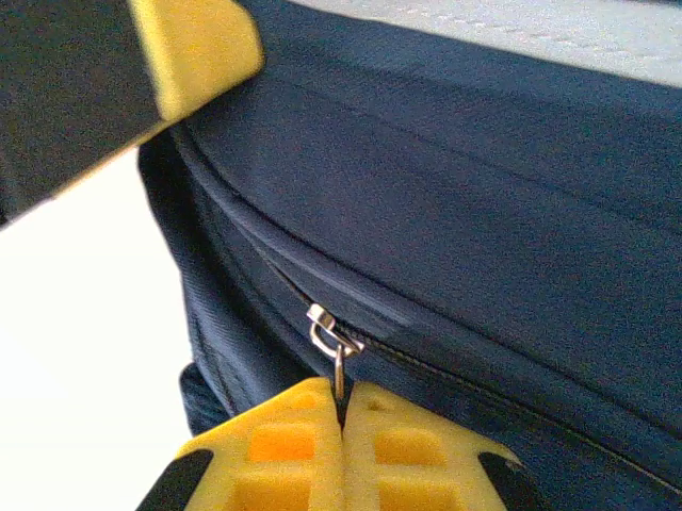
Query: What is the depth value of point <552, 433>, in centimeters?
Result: 9.4
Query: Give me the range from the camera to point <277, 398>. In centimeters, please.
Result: 8.0
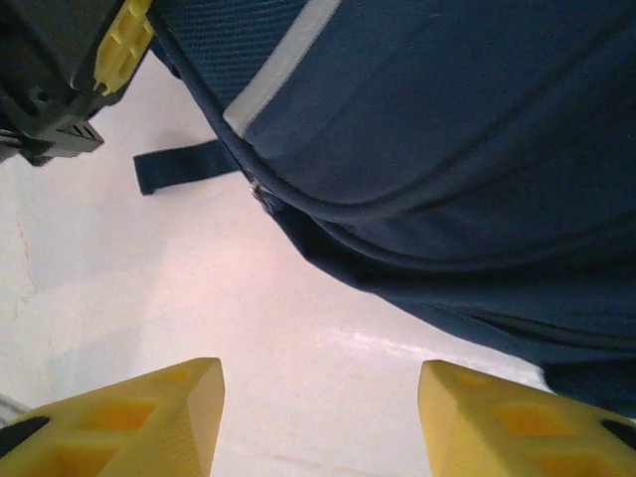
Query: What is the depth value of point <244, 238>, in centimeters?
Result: 26.1
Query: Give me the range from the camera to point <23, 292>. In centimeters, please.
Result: 42.7
